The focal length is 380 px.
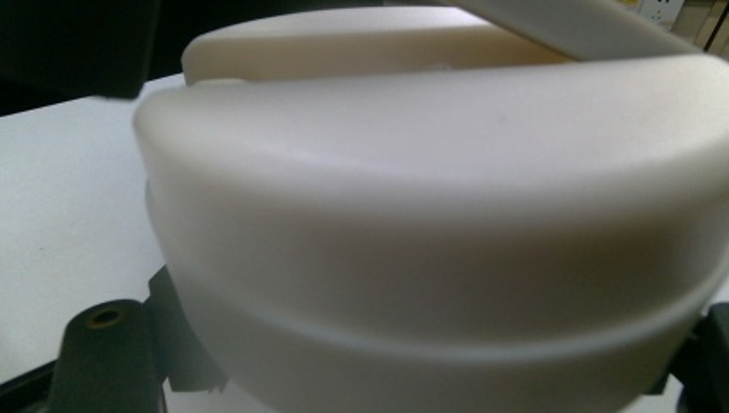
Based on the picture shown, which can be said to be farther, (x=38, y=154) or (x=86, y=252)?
(x=38, y=154)

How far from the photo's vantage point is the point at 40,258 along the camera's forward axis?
18.2 centimetres

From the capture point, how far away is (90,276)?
0.17 m

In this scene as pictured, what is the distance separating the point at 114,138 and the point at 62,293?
0.17 metres

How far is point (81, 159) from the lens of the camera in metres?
0.27

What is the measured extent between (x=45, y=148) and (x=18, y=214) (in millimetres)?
93

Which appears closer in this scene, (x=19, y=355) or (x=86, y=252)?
(x=19, y=355)

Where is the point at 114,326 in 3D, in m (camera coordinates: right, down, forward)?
(-0.041, 0.020, 0.062)

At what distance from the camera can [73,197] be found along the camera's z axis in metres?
0.23

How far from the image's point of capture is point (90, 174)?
0.813 feet

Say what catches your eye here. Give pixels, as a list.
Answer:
- lid (430, 198)

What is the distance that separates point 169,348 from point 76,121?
34.8 centimetres

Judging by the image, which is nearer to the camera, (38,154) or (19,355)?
(19,355)

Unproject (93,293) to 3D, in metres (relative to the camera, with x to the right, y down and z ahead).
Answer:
(-0.120, 0.039, 0.164)

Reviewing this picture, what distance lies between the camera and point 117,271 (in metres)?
0.17

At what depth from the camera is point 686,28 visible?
3.226ft

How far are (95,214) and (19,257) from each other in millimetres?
39

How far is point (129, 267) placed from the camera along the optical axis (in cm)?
17.7
